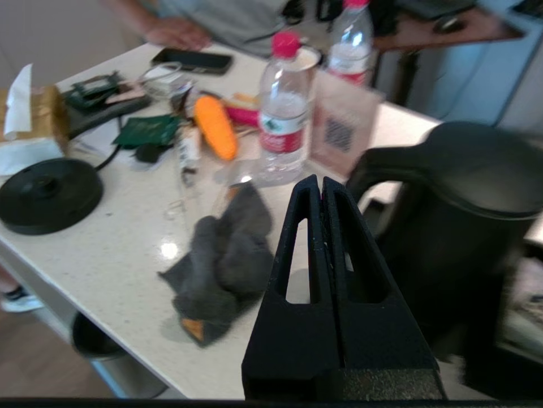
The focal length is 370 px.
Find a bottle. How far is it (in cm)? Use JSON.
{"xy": [284, 83], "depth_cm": 44.7}
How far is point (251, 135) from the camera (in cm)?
62.9
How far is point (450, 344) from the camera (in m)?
0.402
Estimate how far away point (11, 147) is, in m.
0.507
